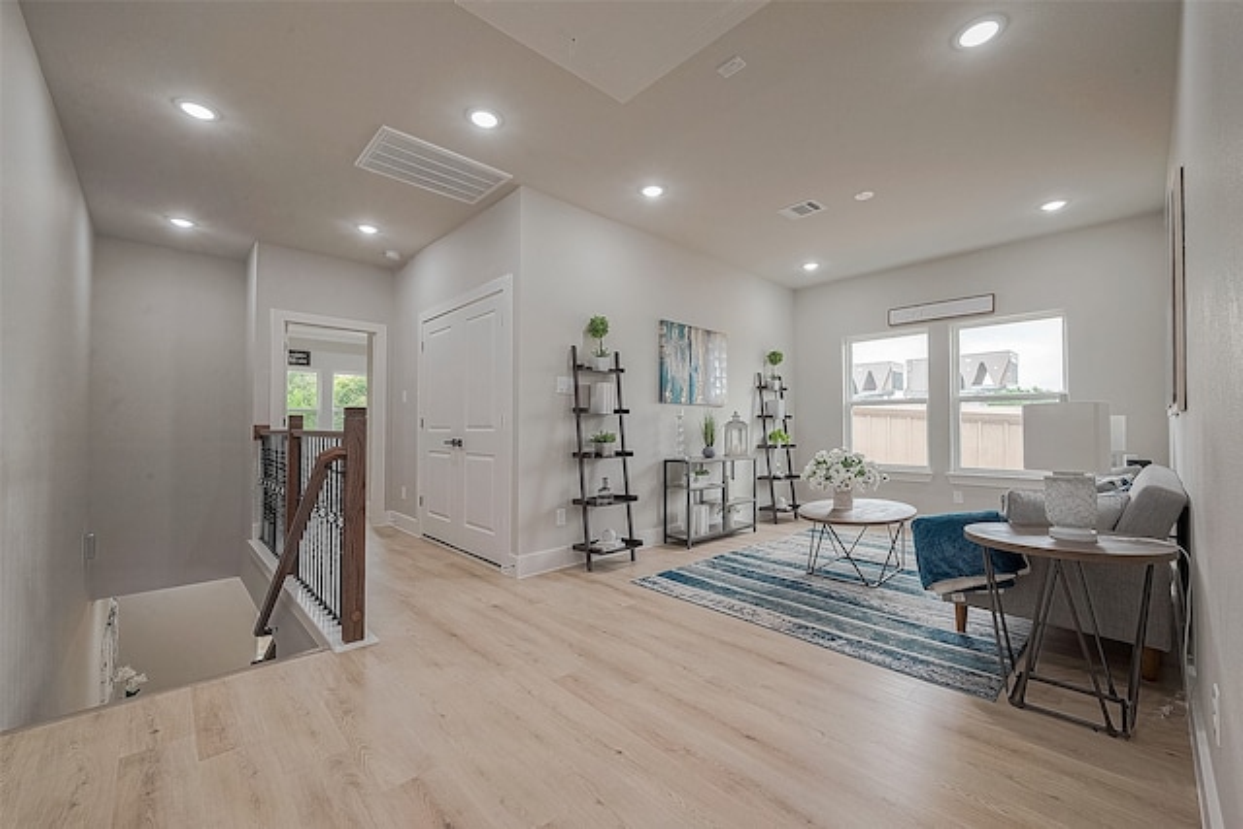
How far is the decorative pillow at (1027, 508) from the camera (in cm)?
238.5
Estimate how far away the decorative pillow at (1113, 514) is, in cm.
231.6
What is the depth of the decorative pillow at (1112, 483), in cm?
315.0
